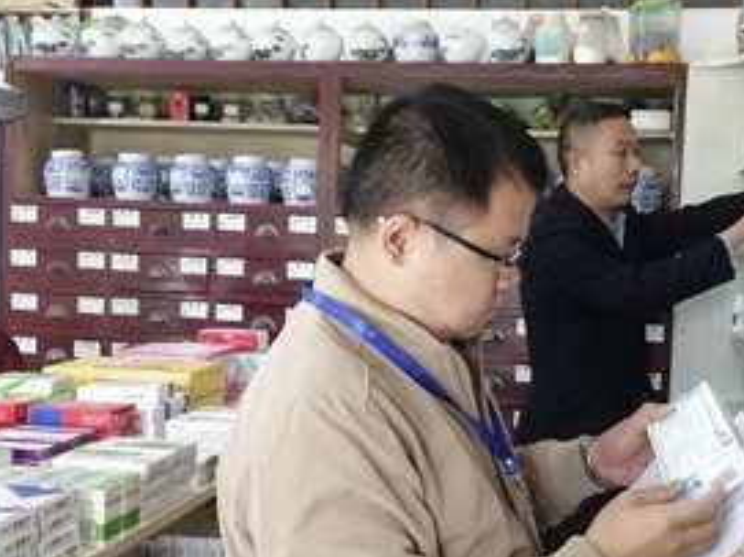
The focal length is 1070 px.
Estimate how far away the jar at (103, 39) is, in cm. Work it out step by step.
Endpoints: (79, 39), (119, 39)
Actual size ≈ 12.8 cm
Size in pixels = 119 - 79 = 40 px
Depth = focal length × actual size / size in pixels = 1070 × 12.8 / 40 = 342.4 cm
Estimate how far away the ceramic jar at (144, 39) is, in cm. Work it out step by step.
Endpoints: (119, 39), (163, 39)
Actual size ≈ 14.0 cm
Size in pixels = 163 - 119 = 44 px
Depth = focal length × actual size / size in pixels = 1070 × 14.0 / 44 = 340.5 cm
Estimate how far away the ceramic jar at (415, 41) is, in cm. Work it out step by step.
Endpoints: (392, 41), (439, 41)
Actual size ≈ 14.2 cm
Size in pixels = 439 - 392 = 47 px
Depth = focal length × actual size / size in pixels = 1070 × 14.2 / 47 = 323.3 cm
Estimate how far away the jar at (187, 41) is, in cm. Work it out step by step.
Endpoints: (164, 43), (208, 43)
Actual size ≈ 13.8 cm
Size in pixels = 208 - 164 = 44 px
Depth = focal length × actual size / size in pixels = 1070 × 13.8 / 44 = 335.6 cm
